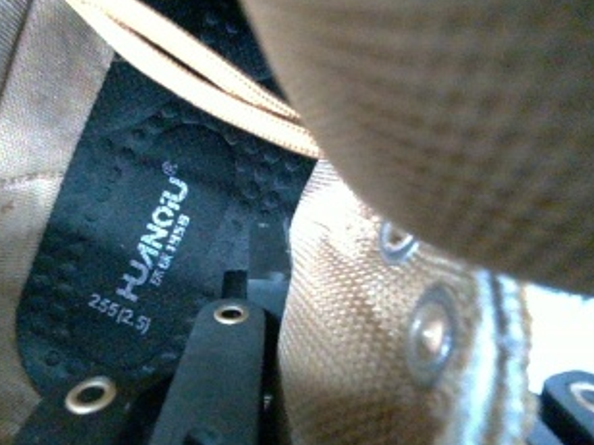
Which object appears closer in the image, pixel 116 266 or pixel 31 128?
pixel 31 128

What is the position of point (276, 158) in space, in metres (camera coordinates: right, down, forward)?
(-0.006, -0.018, 0.122)

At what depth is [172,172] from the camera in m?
0.128

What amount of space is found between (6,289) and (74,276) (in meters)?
0.018

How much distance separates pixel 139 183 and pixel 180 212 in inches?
0.61

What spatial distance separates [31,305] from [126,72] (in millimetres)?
71

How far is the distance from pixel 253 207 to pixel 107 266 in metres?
0.050

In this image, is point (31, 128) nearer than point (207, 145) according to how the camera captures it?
Yes

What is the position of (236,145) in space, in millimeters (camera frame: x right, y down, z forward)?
(-19, -23, 127)

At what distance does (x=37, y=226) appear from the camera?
110 millimetres

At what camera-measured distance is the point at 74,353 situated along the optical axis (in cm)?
11.6

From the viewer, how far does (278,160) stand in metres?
0.121

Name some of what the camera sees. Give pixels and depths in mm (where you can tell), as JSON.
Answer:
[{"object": "eyelet wall", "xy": [373, 316]}, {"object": "black insole", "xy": [132, 251], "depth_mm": 128}]

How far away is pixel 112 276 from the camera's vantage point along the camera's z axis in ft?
0.420

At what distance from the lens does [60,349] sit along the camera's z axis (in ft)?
0.379

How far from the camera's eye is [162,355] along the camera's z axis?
0.121 m

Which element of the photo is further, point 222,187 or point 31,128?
point 222,187

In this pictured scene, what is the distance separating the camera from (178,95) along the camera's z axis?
0.368ft
